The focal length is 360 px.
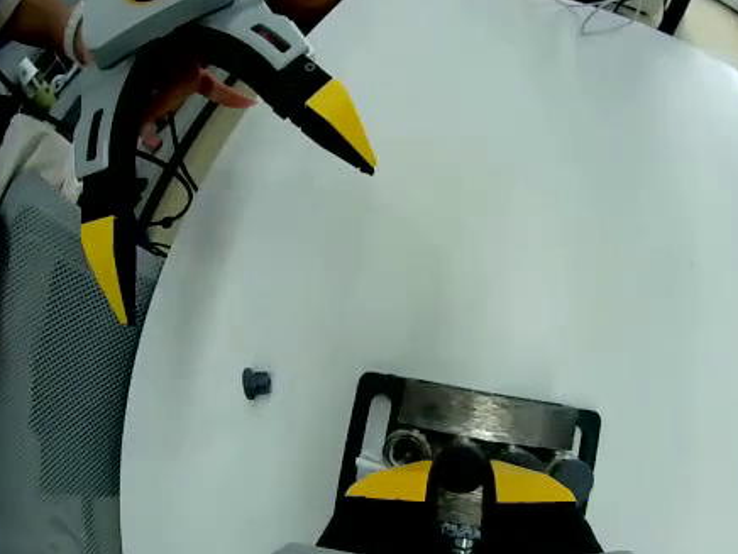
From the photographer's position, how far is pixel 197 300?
23.7 cm

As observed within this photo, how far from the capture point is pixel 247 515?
0.18m

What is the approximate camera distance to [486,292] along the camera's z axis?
0.20 m

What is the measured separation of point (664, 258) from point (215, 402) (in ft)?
1.04

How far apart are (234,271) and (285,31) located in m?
0.15

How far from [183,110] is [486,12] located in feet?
4.64

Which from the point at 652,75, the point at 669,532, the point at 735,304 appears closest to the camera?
the point at 669,532

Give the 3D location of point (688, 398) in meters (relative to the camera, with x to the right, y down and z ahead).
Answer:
(0.194, 0.077, 0.148)

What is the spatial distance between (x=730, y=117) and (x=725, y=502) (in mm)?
407

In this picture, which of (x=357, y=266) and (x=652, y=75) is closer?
(x=357, y=266)

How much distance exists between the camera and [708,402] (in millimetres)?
142

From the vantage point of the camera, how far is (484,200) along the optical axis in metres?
0.22

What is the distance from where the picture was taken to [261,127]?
0.951 feet

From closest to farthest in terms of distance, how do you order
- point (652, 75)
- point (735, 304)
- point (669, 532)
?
1. point (669, 532)
2. point (735, 304)
3. point (652, 75)

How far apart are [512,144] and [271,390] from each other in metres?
0.23

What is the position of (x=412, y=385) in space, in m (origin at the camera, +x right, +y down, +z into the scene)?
(0.018, 0.047, 0.150)

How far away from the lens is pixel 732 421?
13.1 cm

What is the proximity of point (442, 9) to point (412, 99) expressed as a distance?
185mm

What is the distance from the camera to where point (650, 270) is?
18.4 cm

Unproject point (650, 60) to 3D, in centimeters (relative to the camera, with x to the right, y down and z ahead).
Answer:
(30.9, -26.9, 26.7)

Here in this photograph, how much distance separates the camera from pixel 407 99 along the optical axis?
10.75 inches

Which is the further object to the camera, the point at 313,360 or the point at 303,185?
the point at 303,185

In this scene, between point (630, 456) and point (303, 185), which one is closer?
point (630, 456)
